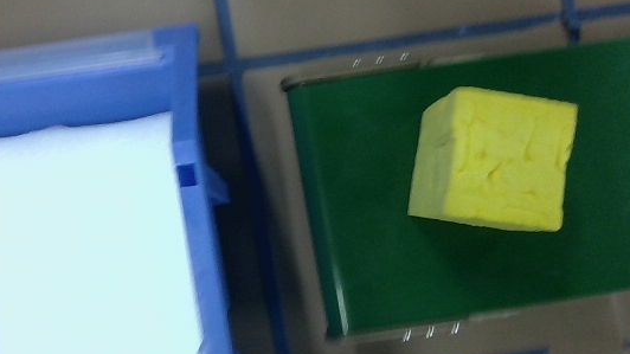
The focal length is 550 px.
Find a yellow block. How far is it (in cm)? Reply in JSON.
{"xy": [493, 159], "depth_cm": 26.9}
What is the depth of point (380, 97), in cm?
31.8
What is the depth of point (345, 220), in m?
0.317
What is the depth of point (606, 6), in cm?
38.7
